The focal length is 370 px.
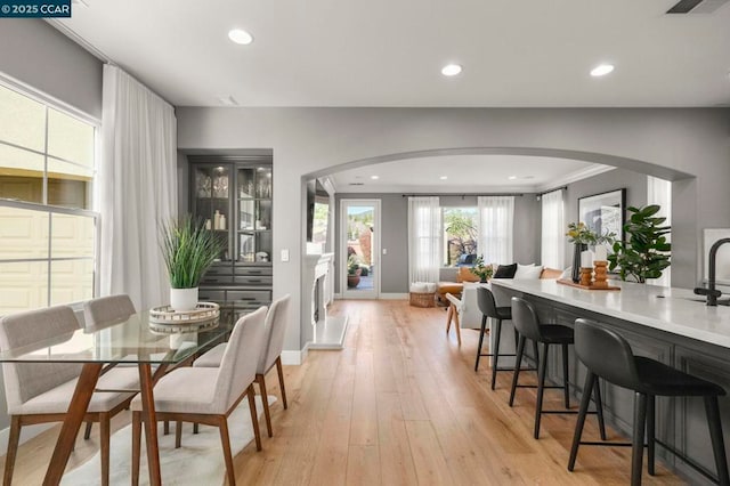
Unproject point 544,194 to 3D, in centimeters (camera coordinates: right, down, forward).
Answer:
(399, -108, 826)

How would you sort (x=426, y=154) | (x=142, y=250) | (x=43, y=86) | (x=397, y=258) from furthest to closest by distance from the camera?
(x=397, y=258) > (x=426, y=154) > (x=142, y=250) > (x=43, y=86)

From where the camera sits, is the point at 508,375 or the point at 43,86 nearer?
the point at 43,86

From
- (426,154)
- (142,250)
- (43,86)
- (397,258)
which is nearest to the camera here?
(43,86)

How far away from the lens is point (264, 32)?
257 cm

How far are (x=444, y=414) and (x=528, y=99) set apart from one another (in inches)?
120

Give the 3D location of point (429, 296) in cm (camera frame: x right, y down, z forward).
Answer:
(132, 109, 762)

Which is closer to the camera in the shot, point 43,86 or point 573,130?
point 43,86

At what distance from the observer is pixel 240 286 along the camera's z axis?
4.20m

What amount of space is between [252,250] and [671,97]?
15.2 feet

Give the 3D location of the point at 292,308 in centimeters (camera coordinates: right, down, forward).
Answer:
(-77, 70, 398)

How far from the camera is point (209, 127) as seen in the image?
399 centimetres

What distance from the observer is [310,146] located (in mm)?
3982

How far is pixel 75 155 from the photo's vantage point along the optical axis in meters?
2.89

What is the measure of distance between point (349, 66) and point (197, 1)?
3.93ft

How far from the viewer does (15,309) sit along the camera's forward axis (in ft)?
7.98

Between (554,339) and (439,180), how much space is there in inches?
231

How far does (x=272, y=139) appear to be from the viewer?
3.98 meters

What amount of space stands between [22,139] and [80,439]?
1966 mm

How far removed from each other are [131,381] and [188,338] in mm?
502

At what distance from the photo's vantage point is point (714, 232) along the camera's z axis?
3857 millimetres

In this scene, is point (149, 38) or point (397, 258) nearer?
point (149, 38)

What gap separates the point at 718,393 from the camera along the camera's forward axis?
158 cm
